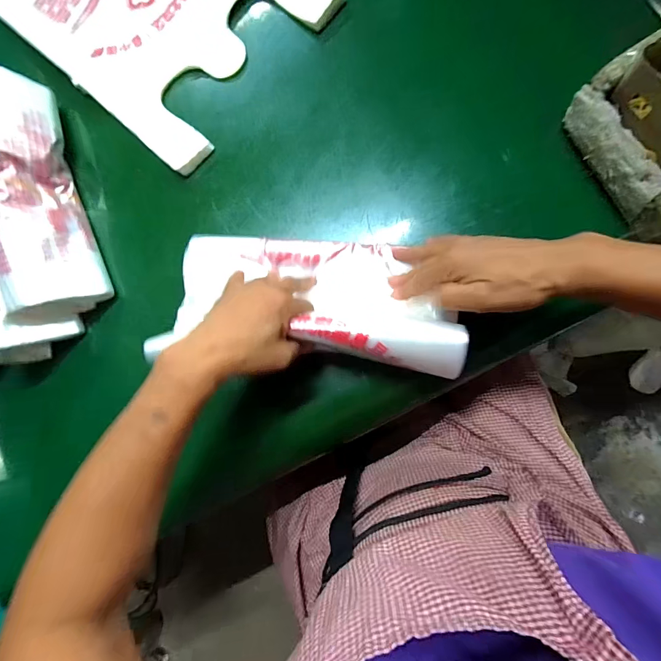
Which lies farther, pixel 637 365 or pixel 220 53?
pixel 637 365

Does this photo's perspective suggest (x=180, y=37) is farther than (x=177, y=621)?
No

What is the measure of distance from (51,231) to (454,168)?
1.503ft

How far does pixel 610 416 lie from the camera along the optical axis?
0.928 metres

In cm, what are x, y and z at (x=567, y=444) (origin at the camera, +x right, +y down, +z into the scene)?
(28.8, 13.8, 43.3)

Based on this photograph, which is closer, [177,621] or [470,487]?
[470,487]

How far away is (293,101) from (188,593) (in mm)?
1250

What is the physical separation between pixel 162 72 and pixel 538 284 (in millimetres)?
511

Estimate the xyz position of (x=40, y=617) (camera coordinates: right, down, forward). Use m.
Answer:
(-0.173, 0.170, 0.211)

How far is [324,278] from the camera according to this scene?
383 millimetres

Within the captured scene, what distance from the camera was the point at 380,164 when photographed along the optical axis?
40.0cm

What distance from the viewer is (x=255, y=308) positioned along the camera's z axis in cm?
29.0

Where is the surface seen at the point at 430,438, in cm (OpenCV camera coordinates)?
(13.5, 14.6, 47.9)

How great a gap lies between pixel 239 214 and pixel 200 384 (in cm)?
23.8

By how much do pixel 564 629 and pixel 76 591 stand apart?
0.916 feet

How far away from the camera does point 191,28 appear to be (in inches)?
17.81

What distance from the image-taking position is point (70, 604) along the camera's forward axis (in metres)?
0.217

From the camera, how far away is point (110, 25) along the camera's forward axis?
0.459 meters

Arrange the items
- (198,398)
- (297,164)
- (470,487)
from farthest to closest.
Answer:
(297,164)
(470,487)
(198,398)

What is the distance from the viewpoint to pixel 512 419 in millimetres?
433

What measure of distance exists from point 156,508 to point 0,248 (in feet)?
1.075

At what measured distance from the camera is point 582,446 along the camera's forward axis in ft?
3.058

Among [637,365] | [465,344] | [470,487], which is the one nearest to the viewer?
[465,344]
